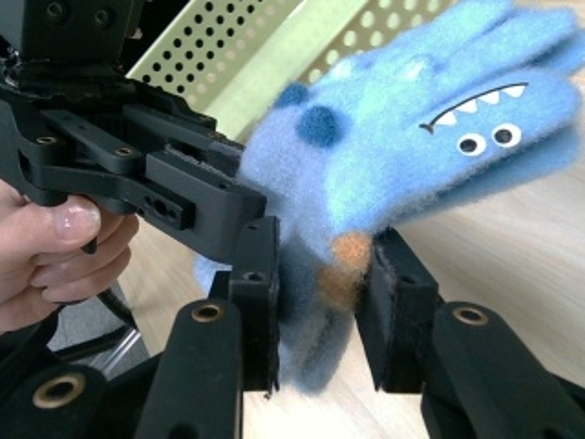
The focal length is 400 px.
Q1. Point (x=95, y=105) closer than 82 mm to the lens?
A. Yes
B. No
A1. B. No

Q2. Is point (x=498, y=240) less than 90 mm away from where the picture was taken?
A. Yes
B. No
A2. B. No

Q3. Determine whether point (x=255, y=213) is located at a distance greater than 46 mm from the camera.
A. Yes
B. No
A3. A. Yes

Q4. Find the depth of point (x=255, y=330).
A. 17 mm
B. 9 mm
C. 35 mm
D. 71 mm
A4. D. 71 mm

